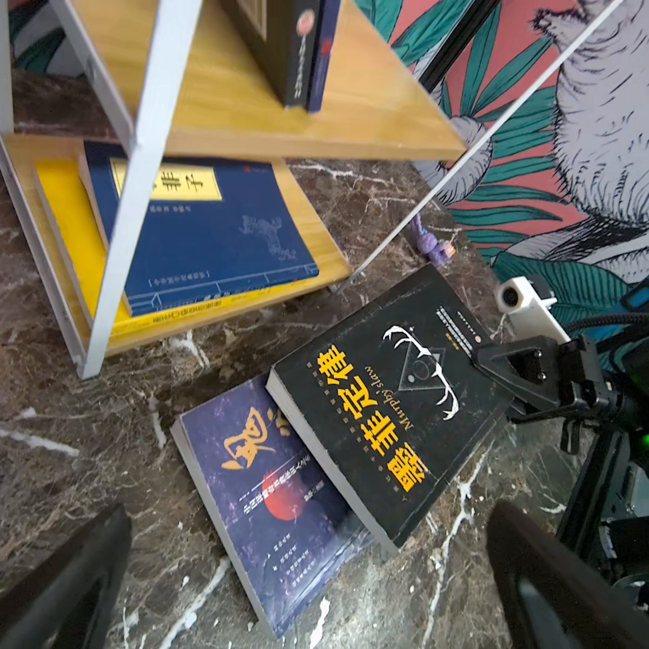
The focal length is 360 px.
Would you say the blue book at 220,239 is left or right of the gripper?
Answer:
Left
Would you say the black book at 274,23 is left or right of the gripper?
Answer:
Left
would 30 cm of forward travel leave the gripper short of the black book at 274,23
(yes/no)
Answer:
No
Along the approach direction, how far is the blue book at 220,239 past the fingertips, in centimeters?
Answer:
25.2 cm
